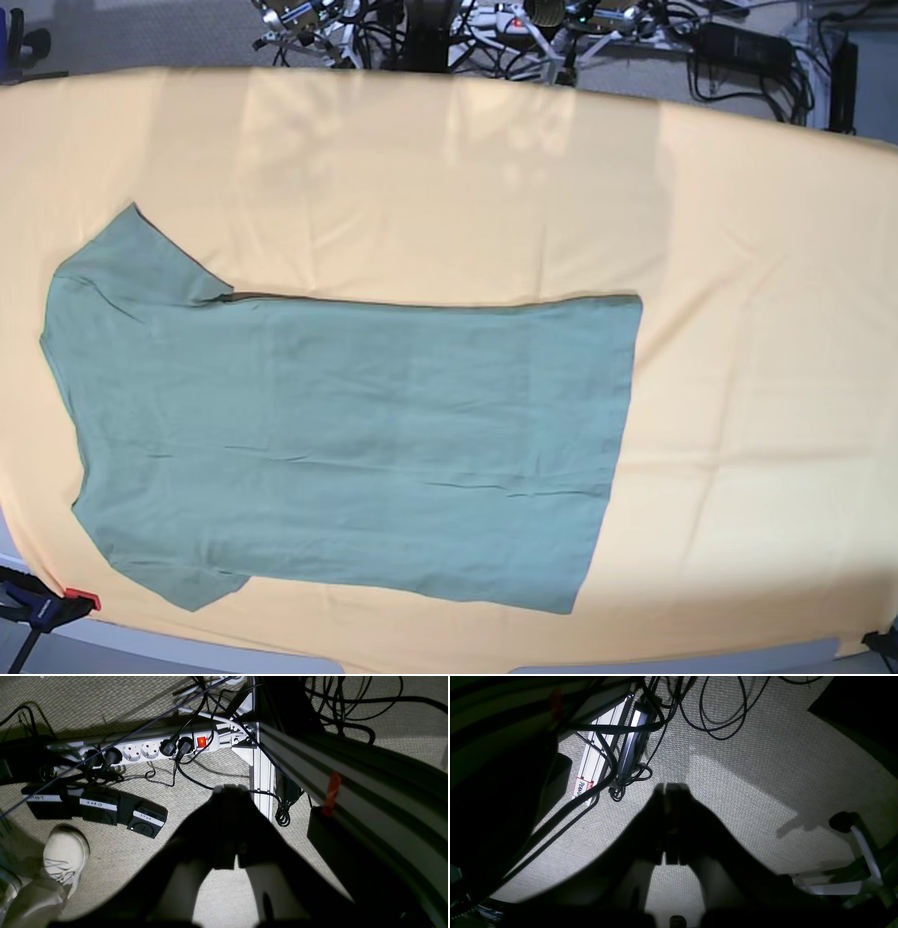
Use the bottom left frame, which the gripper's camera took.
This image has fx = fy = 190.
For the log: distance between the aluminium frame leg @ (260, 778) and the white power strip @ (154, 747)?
Roughly 0.294m
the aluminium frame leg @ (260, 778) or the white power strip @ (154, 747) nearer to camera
The white power strip
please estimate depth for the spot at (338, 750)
Roughly 0.206m
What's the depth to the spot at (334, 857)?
Roughly 0.193m
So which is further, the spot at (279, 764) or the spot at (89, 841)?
The spot at (89, 841)
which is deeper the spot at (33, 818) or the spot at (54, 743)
The spot at (33, 818)
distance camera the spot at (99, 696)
Roughly 0.467m
